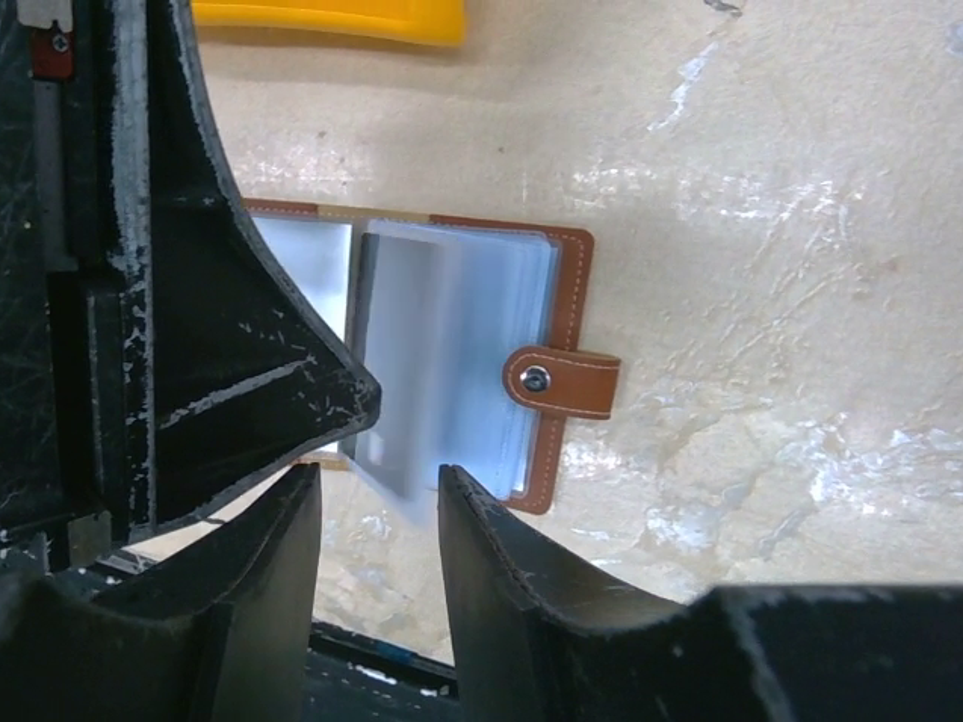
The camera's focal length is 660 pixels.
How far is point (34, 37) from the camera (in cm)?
8.8
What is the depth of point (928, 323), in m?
0.195
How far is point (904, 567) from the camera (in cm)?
21.0
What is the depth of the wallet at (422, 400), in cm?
25.8
